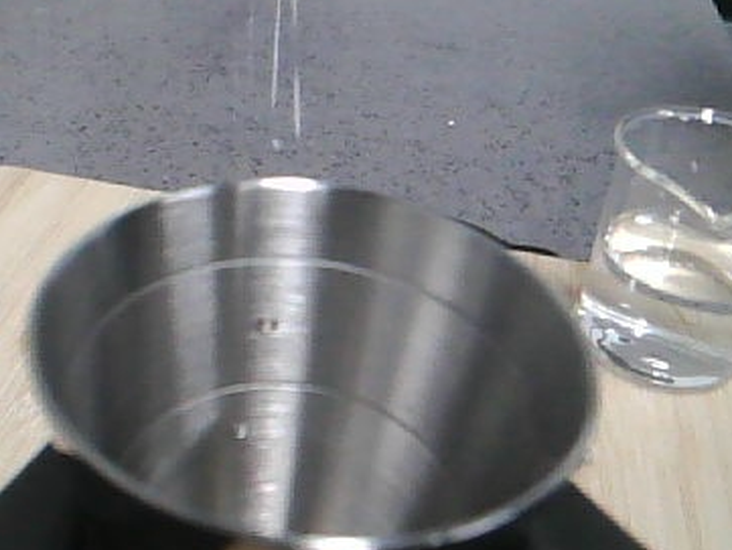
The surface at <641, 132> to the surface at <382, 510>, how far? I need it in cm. 16.8 cm.
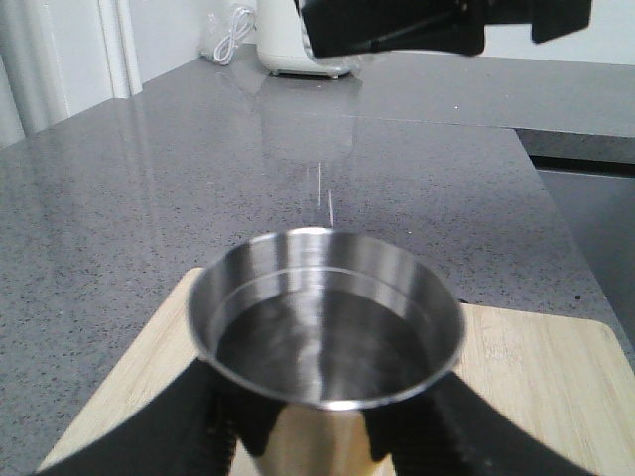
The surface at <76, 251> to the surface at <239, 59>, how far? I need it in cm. 79.6 cm.
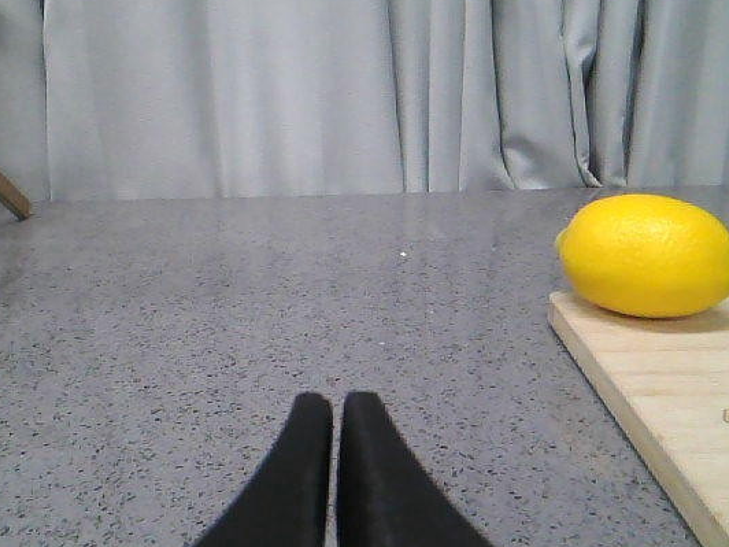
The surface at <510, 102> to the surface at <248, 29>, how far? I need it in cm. 27.6 cm.
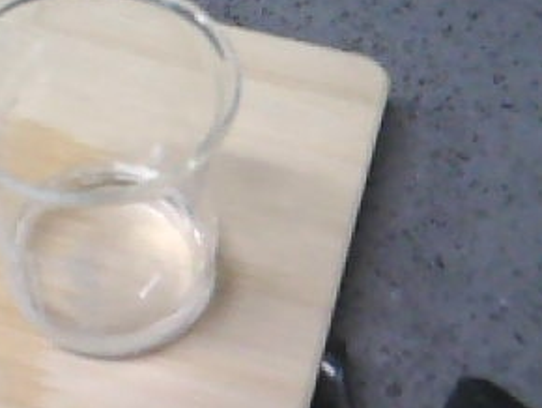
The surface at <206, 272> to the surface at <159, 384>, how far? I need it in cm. 2.7 cm.
